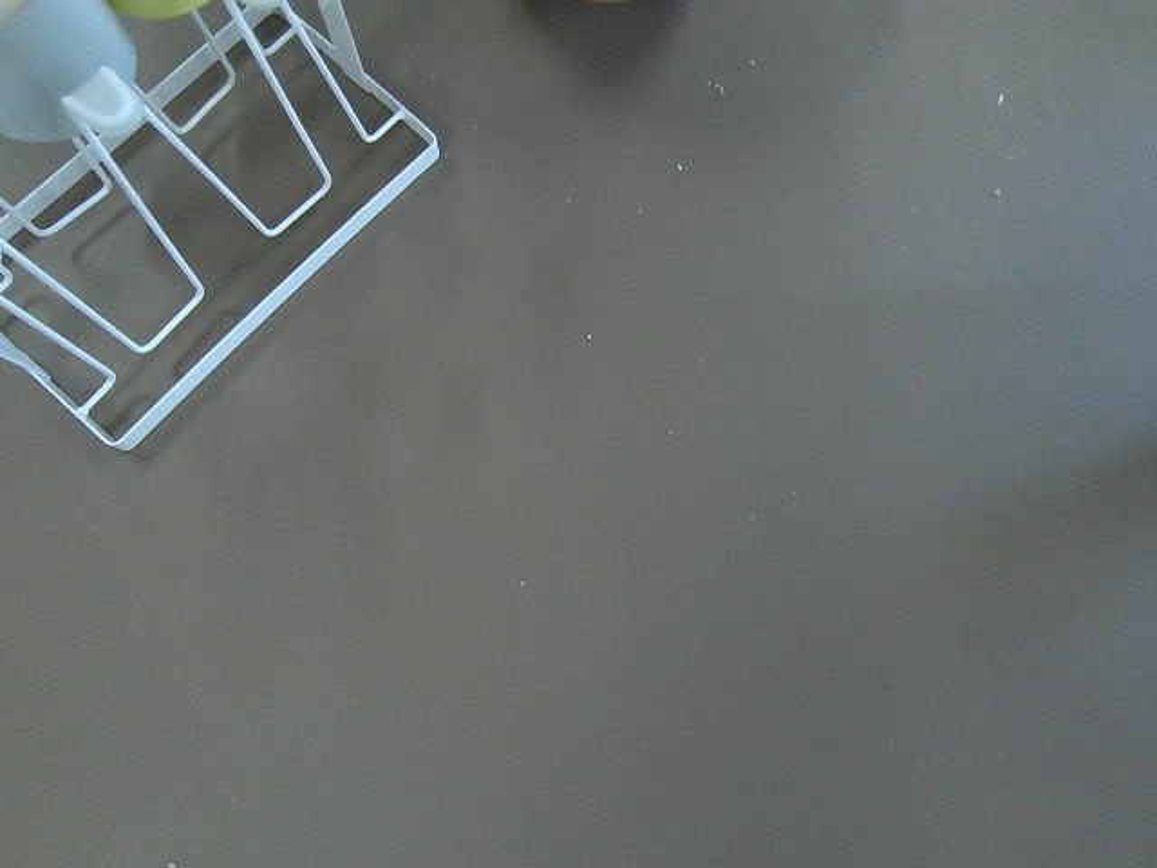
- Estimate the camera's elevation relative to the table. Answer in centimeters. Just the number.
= 42
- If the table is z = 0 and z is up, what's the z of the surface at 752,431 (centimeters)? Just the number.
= 0
